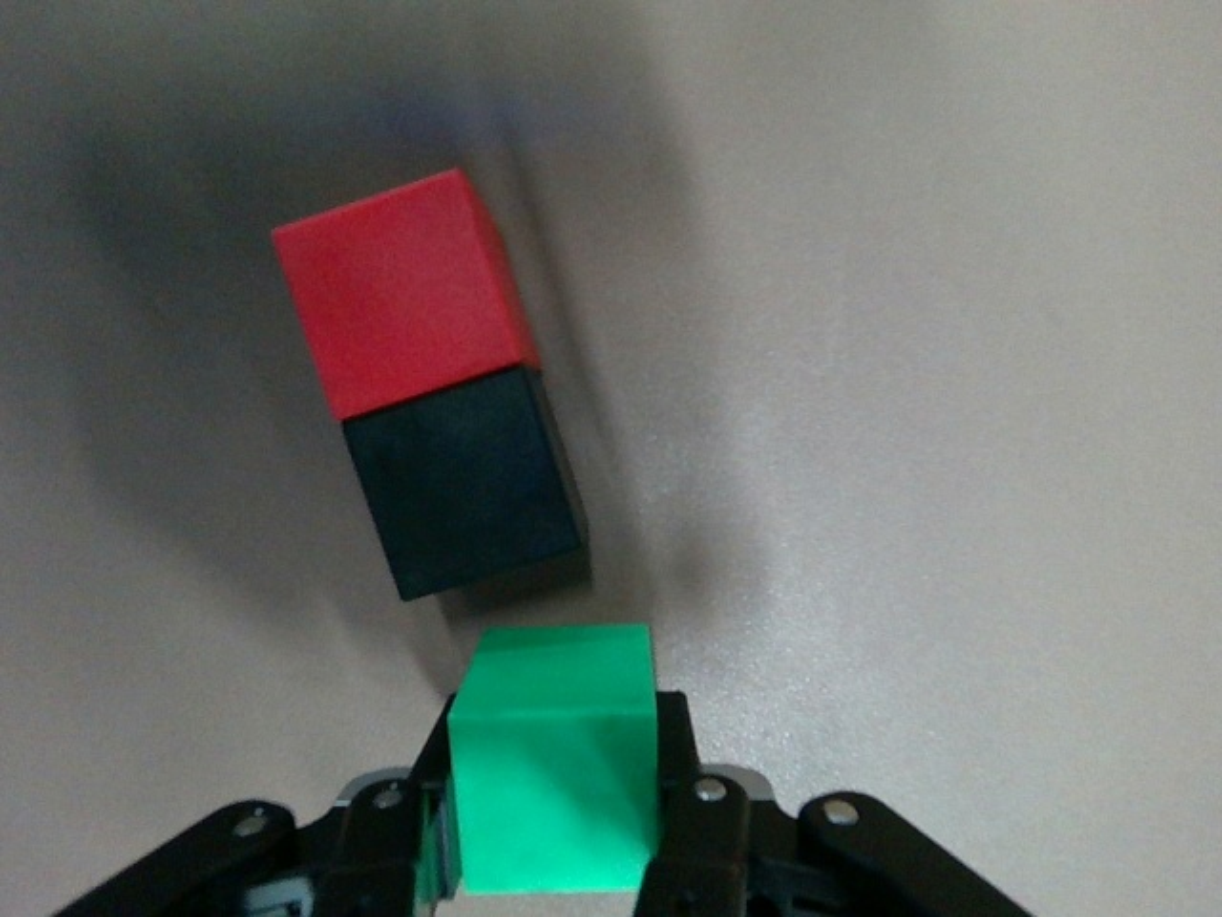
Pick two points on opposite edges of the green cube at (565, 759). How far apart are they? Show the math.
True span ≈ 3.3 cm
Edge pixels: (454, 763), (656, 757)
Span in the image = √((656 − 454)² + (763 − 757)²) = 202 px
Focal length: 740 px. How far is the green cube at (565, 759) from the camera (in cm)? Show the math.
Depth = focal length × true span / span in the image = 740 × 3.3 / 202 = 12.1 cm
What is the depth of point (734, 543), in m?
0.170
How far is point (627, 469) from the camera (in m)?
0.168
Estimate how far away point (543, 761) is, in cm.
11.8
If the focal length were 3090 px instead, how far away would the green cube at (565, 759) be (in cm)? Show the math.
Depth = focal length × true span / span in the image = 3090 × 3.3 / 202 = 50.5 cm
